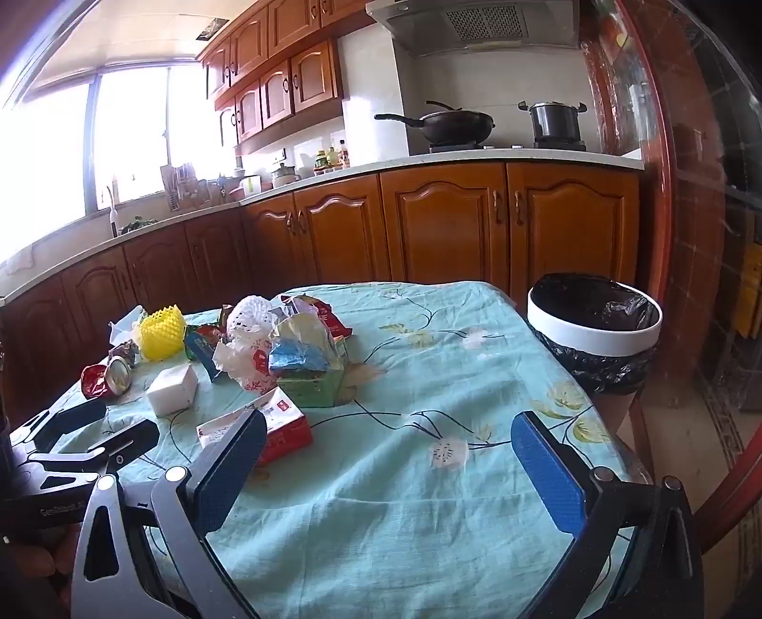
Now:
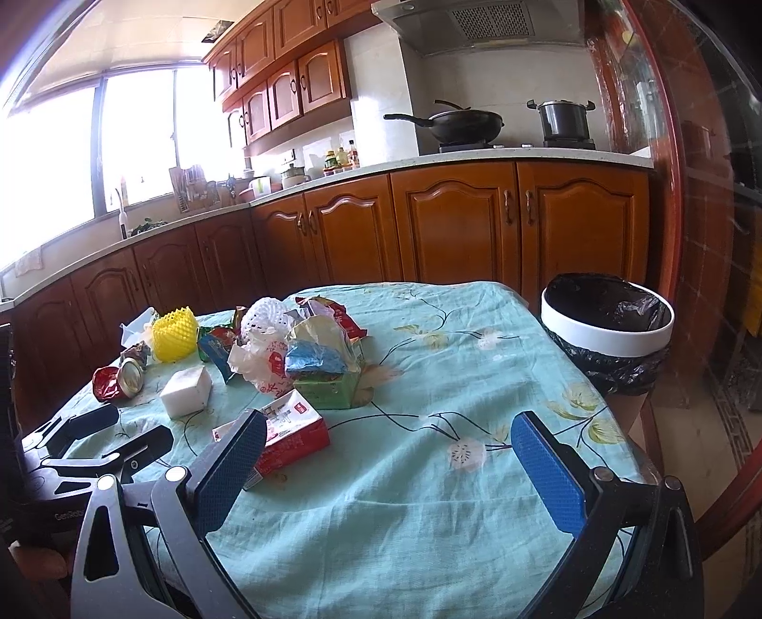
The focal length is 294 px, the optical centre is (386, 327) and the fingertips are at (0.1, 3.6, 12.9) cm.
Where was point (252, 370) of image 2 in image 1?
[236, 368]
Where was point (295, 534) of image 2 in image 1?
[276, 532]
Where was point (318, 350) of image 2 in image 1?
[301, 348]
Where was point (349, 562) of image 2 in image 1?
[330, 560]
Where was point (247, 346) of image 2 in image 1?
[232, 344]
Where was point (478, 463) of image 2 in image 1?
[460, 462]
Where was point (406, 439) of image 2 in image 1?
[387, 437]
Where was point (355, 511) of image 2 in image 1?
[335, 509]
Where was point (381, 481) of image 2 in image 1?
[362, 478]
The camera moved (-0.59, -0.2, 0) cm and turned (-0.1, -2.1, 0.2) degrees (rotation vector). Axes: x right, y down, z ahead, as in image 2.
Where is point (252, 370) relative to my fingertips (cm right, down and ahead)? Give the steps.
In image 1: (236, 368)
Lens distortion: too large to triangulate
Depth by eye ≈ 26.6 cm
Right of the camera ≈ -13.3 cm
Down from the camera ≈ 4.3 cm
From the fingertips = (right, down, depth) - fingertips = (-13.3, 4.3, 26.6) - (0.1, 3.6, 12.9) = (-13.4, 0.7, 13.7) cm
If I closed now, would that point be between the fingertips? no
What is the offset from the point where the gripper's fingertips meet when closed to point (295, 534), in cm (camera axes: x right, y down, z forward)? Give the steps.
In image 1: (276, 532)
Lens distortion: too large to triangulate
Depth by eye ≈ 13.9 cm
Right of the camera ≈ -5.5 cm
Down from the camera ≈ 12.6 cm
From the fingertips = (right, down, depth) - fingertips = (-5.5, 12.6, 13.9) - (0.1, 3.6, 12.9) = (-5.6, 9.0, 1.0) cm
If I closed now, would that point be between the fingertips? no
